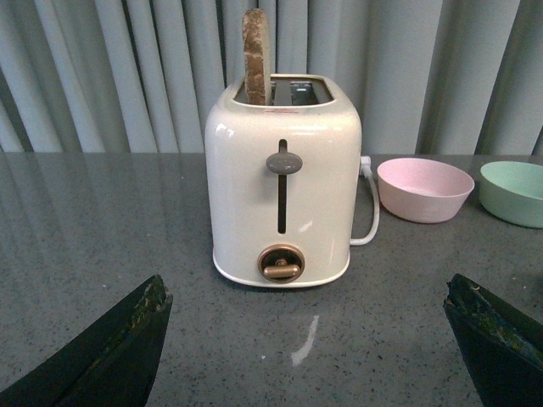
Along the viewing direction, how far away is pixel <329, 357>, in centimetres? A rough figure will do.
25 centimetres
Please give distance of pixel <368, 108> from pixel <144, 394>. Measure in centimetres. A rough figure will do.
60 centimetres
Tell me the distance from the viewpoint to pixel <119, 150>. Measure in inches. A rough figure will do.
25 inches
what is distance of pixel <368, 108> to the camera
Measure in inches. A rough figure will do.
24 inches
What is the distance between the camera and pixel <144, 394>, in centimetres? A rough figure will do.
9 centimetres
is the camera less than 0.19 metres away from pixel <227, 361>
no
